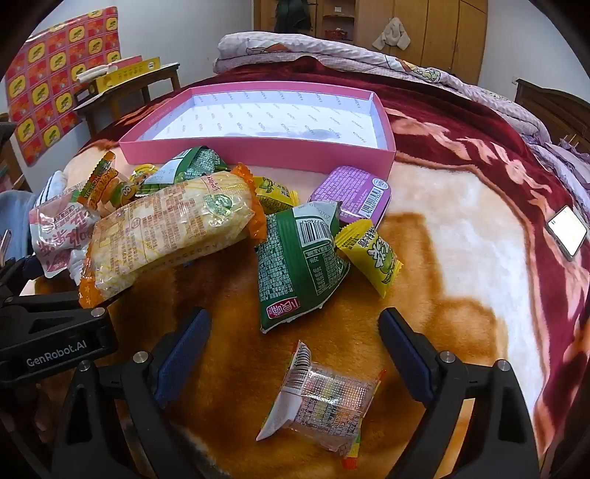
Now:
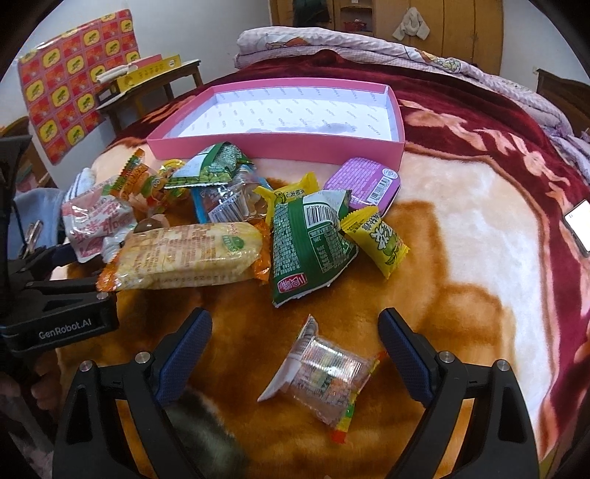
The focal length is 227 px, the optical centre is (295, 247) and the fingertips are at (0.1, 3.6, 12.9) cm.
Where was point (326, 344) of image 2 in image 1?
[324, 373]
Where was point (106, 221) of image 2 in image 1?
[73, 232]
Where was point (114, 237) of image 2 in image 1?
[82, 250]
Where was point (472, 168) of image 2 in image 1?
[459, 177]
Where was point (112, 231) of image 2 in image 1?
[79, 243]
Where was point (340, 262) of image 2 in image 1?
[335, 282]
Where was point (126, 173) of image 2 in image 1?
[95, 179]
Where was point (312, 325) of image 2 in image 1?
[305, 354]
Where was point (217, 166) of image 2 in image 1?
[193, 173]
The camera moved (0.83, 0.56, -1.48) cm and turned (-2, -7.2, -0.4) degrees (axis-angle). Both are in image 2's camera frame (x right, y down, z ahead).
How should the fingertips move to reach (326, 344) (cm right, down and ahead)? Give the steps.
In image 1: (324, 373)
Lens distortion: large, but it has little effect on this depth
Without the rotation = (324, 373) rotated by (2, 7.2, 0.4) degrees = (352, 366)
Shift in x = 352 - 326 = 26 px
Pixels from centre = 352 - 295 = 57 px
Depth = (focal length * move right - pixels from centre * move ahead) / shift = (227 * 0.83 - 57 * (-1.48)) / 26 = (188.41 - (-84.36)) / 26 = 272.77 / 26 = 10.5 cm
Right of the camera ~ 1.5 cm
Down from the camera ~ 4.8 cm
Offset = (right, down, depth) - fingertips = (1.5, 4.8, 10.5) - (0.1, 3.6, 12.9) = (1.4, 1.2, -2.4) cm
Is that point where the fingertips would close? maybe
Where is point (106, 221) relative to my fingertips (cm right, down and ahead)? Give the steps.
In image 1: (73, 232)
Lens distortion: too large to triangulate
Depth by eye ~ 14.3 cm
Right of the camera ~ -16.2 cm
Down from the camera ~ -2.2 cm
Offset = (right, down, depth) - fingertips = (-16.2, -2.2, 14.3) - (0.1, 3.6, 12.9) = (-16.3, -5.8, 1.4) cm
Is that point where the fingertips would close? no
